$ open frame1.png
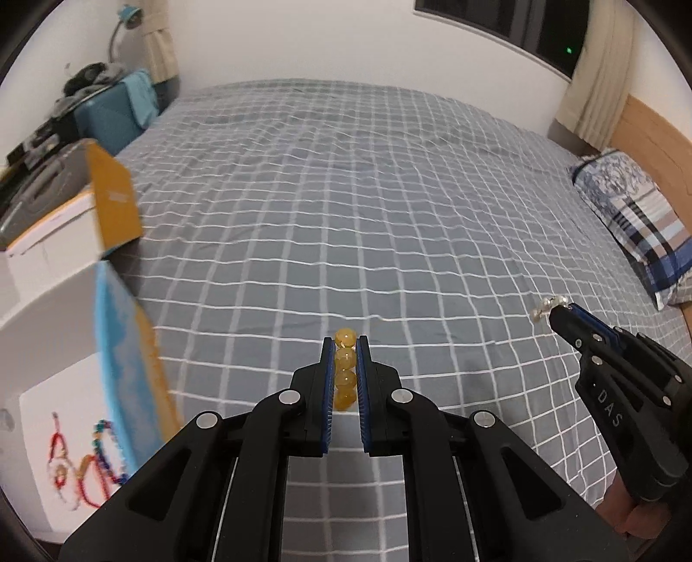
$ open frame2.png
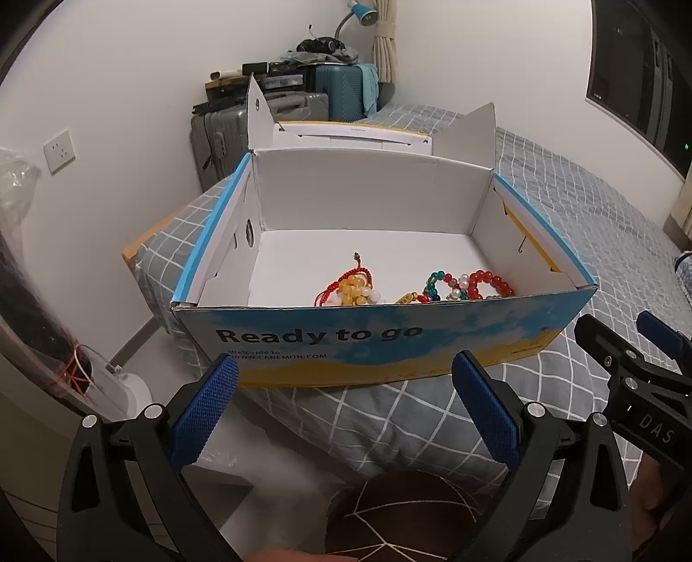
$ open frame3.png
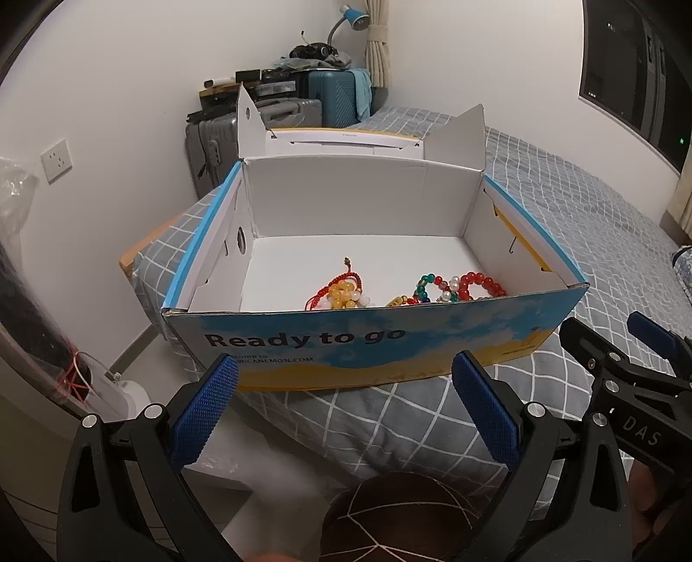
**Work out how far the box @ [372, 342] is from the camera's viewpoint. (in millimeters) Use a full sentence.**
The camera sees the box @ [372, 342] at a depth of 169 millimetres.

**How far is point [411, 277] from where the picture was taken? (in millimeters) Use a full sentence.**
Relative to the camera, point [411, 277] sits at a depth of 331 millimetres.

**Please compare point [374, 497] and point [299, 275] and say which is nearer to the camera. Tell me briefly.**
Depth-wise, of point [374, 497] and point [299, 275], the nearer is point [374, 497].

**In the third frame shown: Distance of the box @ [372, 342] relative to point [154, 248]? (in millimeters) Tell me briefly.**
From point [154, 248] to the box @ [372, 342] it is 406 millimetres.

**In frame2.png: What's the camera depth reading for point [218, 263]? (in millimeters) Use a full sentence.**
Relative to the camera, point [218, 263] sits at a depth of 192 millimetres.

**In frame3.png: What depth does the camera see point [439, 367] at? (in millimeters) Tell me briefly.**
Point [439, 367] has a depth from the camera of 222 millimetres.

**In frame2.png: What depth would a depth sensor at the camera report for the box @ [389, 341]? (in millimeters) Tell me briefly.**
The box @ [389, 341] appears at a camera distance of 169 millimetres.

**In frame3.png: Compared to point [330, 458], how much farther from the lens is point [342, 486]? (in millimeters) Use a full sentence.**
Along the optical axis, point [342, 486] is offset behind point [330, 458] by 285 millimetres.

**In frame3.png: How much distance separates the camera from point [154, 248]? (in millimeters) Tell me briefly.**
The depth at point [154, 248] is 367 millimetres.

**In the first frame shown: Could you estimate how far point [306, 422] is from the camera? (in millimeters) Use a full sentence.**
Seen from the camera, point [306, 422] lies at a depth of 67 millimetres.

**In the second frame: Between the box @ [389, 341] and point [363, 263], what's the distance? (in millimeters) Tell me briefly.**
The box @ [389, 341] and point [363, 263] are 175 millimetres apart.

